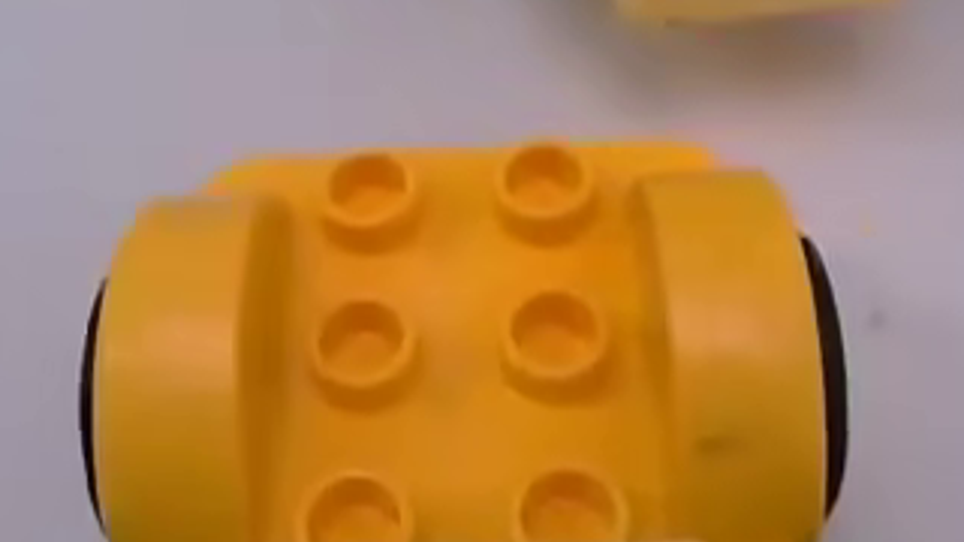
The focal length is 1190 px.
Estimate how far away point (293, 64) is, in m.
0.152
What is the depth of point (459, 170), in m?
0.111
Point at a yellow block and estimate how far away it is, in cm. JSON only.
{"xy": [537, 347], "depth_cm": 10.0}
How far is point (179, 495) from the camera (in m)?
0.088
